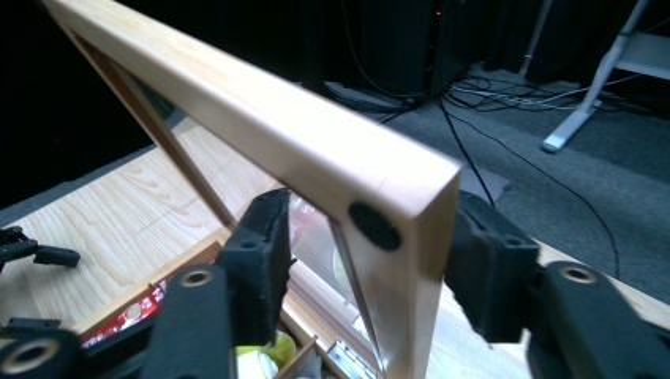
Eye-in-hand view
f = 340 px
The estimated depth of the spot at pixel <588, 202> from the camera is one hundred twenty-seven centimetres.
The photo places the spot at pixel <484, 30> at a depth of one hundred eighty-five centimetres.
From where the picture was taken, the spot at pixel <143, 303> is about twenty-eight centimetres away.
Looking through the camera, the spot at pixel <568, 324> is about five centimetres away.
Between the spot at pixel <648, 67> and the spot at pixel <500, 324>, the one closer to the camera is the spot at pixel <500, 324>.
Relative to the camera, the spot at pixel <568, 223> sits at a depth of one hundred twenty-two centimetres.
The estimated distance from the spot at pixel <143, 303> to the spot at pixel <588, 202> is one hundred forty-nine centimetres.
